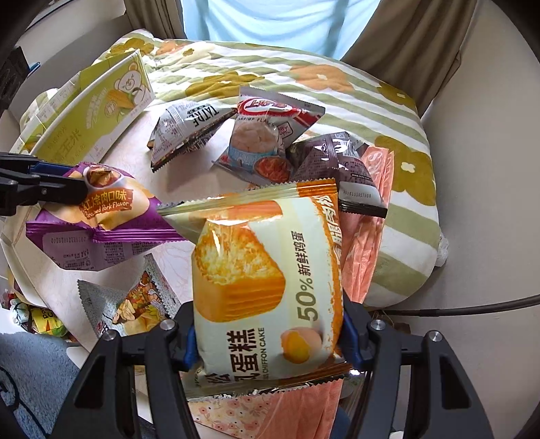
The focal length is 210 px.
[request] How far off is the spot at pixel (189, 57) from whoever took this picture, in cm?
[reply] In camera coordinates, the spot at pixel (189, 57) has a depth of 78.5 cm.
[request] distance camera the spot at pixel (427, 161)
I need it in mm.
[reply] The z-distance from the camera to the spot at pixel (427, 161) is 561 mm.
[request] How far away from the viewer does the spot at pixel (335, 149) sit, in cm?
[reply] From the lens, the spot at pixel (335, 149) is about 20.5 cm away.
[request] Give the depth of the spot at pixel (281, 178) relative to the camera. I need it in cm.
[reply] The camera is separated from the spot at pixel (281, 178) by 23.2 cm.
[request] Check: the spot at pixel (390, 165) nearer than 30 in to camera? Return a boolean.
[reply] true
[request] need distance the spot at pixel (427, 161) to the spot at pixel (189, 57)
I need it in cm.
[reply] Straight-line distance, the spot at pixel (427, 161) to the spot at pixel (189, 57): 117.1 cm.
